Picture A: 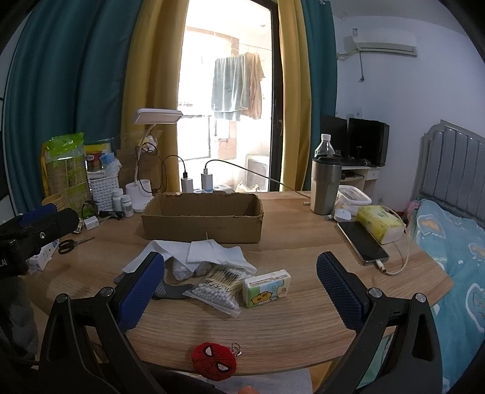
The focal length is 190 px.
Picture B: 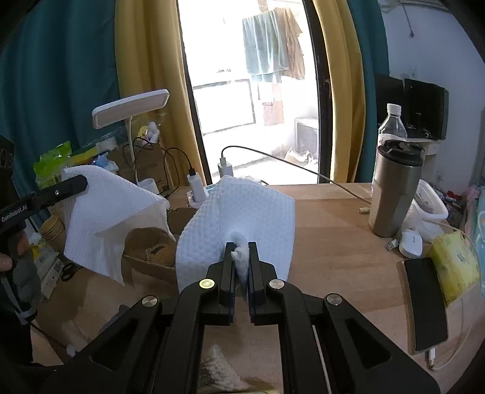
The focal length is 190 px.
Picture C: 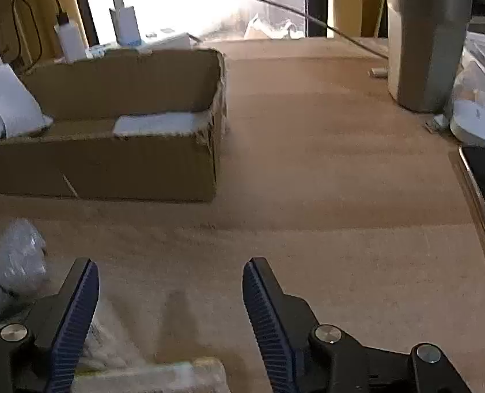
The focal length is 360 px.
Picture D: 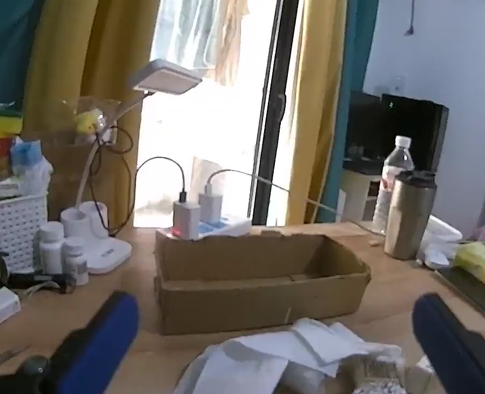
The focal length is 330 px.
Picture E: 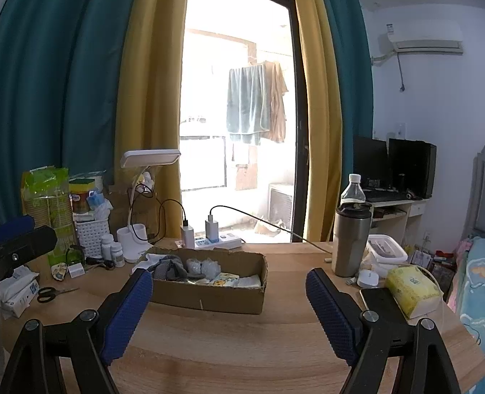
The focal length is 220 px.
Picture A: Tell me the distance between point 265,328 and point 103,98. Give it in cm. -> 91 cm
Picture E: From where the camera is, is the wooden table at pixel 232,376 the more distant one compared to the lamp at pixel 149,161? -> no
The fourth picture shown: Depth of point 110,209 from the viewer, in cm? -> 57 cm
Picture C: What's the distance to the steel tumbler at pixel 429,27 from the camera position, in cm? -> 26 cm
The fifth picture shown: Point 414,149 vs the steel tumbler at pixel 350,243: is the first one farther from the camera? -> yes
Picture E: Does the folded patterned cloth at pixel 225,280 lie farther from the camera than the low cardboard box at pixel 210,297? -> yes
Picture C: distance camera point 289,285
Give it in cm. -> 21 cm
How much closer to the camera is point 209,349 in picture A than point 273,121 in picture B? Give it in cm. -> 157 cm
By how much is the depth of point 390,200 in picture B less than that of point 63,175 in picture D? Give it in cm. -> 24 cm
